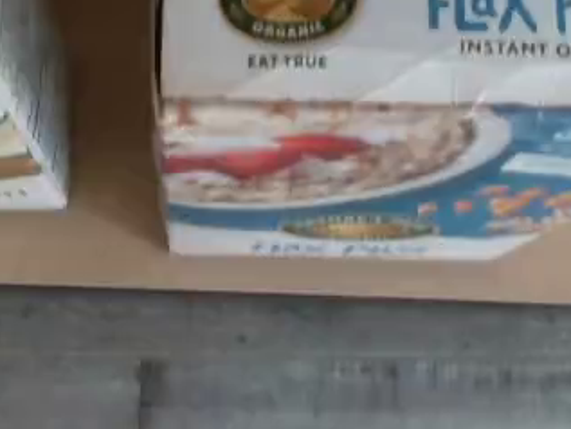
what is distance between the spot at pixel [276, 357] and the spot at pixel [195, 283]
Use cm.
Estimated: 9.0 centimeters.
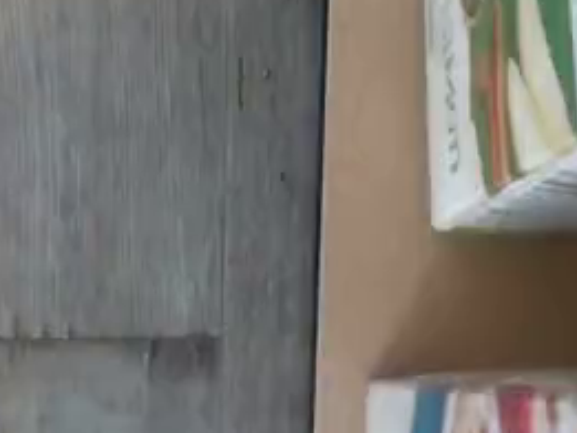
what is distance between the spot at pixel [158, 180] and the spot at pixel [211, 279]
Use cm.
Estimated: 3.7 centimeters.
